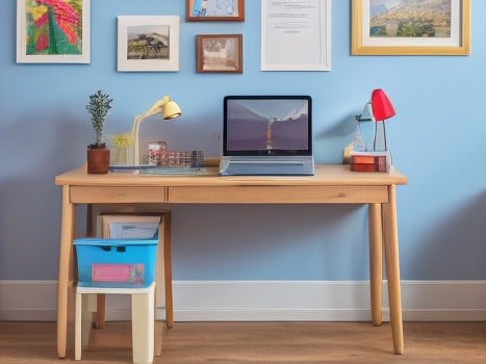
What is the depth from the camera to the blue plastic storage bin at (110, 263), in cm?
302.9
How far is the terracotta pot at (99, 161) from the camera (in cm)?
320.3
